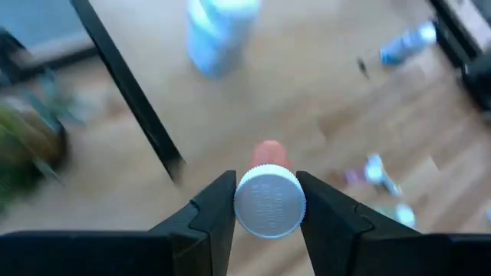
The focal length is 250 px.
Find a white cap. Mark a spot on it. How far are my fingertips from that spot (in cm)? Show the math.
Where the fingertips would meet: at (270, 183), depth ~ 11.0 cm
White cap: at (268, 202), depth ~ 8.8 cm
Forward = object depth - fingertip depth = 8.8 - 11.0 = -2.2 cm
Right of the fingertips ~ -0.2 cm
Down from the fingertips ~ 0.3 cm
Straight-line distance = sqrt(forward**2 + right**2 + down**2) = sqrt((-2.2)**2 + (-0.2)**2 + 0.3**2) = 2.2 cm
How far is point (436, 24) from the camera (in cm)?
54.5
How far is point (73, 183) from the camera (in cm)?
31.7
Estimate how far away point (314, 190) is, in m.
0.084
